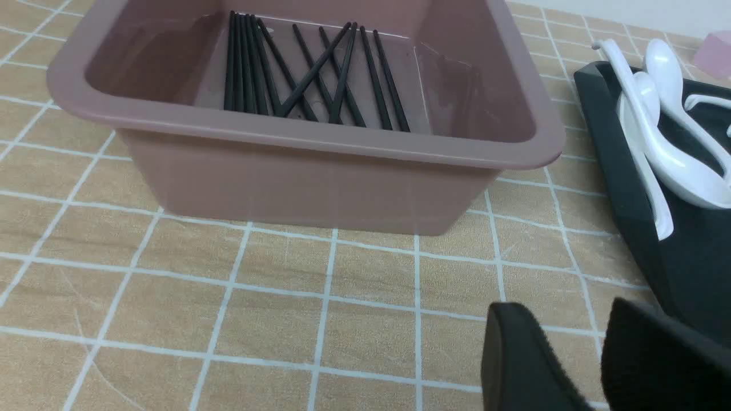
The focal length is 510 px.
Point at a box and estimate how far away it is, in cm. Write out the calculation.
Position in the image: (319, 177)
Opposite edges: (83, 117), (559, 117)
Size in the image = 559 - 83 = 476 px
Actual size ≈ 21.2 cm
Distance = focal length * actual size / size in the image = 510 * 21.2 / 476 = 22.7 cm
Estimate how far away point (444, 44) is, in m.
0.403
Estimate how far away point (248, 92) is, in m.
0.366
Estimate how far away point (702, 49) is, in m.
0.528
